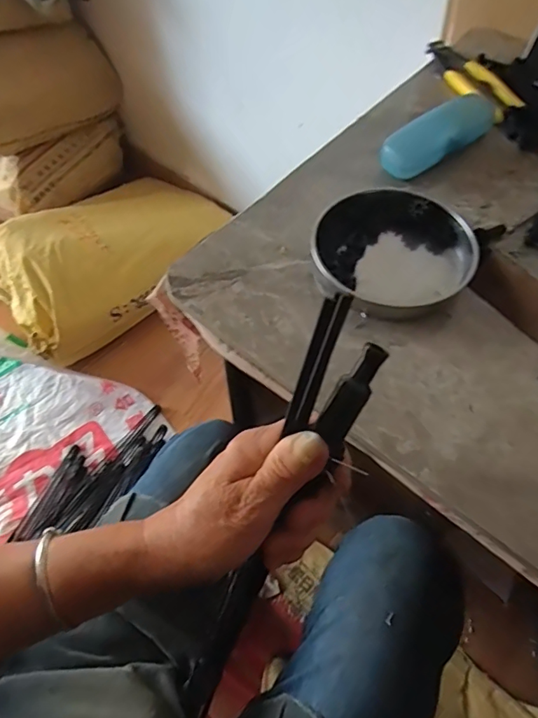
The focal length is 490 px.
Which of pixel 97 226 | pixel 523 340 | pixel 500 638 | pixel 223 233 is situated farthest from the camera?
pixel 97 226

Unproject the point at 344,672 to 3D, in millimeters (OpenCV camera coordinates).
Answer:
(66, 272, 421)

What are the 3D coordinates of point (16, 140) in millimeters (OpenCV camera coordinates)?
(-701, -606, 1349)

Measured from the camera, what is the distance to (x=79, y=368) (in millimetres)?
1302

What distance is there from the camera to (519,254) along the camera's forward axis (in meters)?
0.46

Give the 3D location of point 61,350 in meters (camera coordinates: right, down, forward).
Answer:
(-0.529, -0.022, 1.237)

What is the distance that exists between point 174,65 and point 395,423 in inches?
65.33

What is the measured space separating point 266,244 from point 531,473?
29.6cm

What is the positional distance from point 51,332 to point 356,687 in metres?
1.06

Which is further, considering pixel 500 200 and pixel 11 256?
pixel 11 256

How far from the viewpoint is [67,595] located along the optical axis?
0.889 ft

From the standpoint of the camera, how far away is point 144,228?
134.0 cm

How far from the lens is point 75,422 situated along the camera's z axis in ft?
4.07

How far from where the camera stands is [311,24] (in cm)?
166.9

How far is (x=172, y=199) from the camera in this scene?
1.46 m

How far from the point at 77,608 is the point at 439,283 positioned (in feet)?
1.23

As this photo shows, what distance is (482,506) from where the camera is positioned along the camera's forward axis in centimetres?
33.1

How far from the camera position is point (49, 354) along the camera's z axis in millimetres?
1225

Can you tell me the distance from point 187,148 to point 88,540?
65.92 inches

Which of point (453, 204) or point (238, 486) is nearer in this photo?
point (238, 486)

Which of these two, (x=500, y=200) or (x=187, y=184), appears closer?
(x=500, y=200)

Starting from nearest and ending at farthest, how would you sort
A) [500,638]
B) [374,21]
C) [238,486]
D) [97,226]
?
1. [238,486]
2. [500,638]
3. [97,226]
4. [374,21]

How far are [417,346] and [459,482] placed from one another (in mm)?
116
